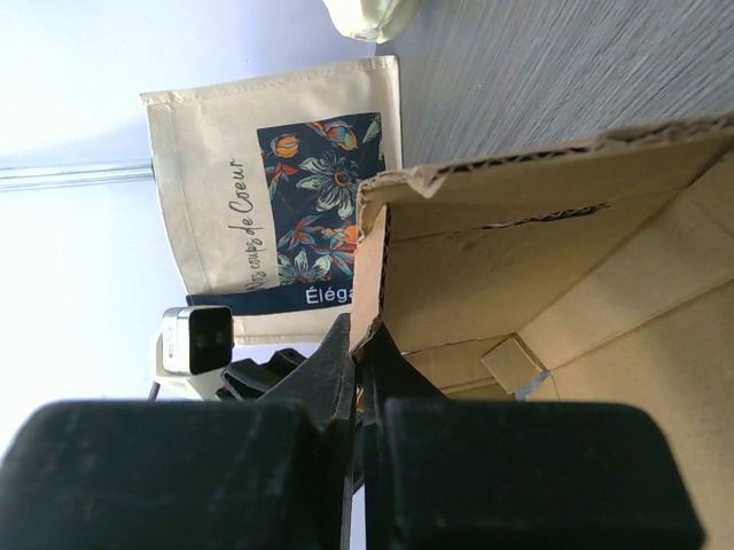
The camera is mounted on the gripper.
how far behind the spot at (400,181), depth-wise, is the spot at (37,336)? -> 678 mm.
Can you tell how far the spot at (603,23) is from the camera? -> 152 mm.
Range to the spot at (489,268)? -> 132 mm.
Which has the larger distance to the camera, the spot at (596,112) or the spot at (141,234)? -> The spot at (141,234).
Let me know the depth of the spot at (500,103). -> 238 mm.
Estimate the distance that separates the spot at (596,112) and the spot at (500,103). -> 85 mm.
